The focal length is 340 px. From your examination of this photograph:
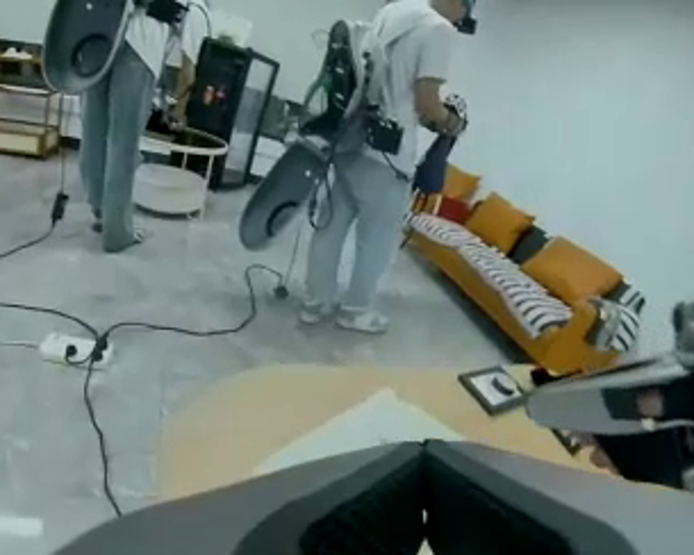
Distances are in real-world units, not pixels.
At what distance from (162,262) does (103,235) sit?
11.49 inches

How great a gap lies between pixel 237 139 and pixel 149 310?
182.4 centimetres

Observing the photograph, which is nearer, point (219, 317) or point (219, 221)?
point (219, 317)

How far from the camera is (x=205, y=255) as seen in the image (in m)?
1.69

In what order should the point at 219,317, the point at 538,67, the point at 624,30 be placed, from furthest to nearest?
1. the point at 538,67
2. the point at 624,30
3. the point at 219,317

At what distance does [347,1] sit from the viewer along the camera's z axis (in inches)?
98.17

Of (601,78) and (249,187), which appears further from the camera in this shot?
(249,187)

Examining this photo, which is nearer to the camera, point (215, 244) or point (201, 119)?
point (215, 244)

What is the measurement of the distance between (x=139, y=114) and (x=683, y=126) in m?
2.74

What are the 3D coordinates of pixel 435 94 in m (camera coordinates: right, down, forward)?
(0.268, -0.599, 1.010)

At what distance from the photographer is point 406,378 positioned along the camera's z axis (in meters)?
0.63

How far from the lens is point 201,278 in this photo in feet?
4.95

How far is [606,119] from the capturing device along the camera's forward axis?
176.4cm

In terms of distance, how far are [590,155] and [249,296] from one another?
2.27m

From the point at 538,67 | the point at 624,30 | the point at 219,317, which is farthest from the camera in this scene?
the point at 538,67

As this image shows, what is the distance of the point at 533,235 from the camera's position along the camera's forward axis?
2.14 meters

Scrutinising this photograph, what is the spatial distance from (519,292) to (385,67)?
1252 millimetres

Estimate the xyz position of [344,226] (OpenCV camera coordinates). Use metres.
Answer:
(-0.012, -0.202, 1.355)

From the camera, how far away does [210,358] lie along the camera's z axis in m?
1.13

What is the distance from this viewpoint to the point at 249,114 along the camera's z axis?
2.53 meters

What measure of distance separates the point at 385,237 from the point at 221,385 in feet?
3.10

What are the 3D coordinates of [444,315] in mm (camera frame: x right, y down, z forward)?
(566, 222, 1942)

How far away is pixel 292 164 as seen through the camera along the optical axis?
1226 mm
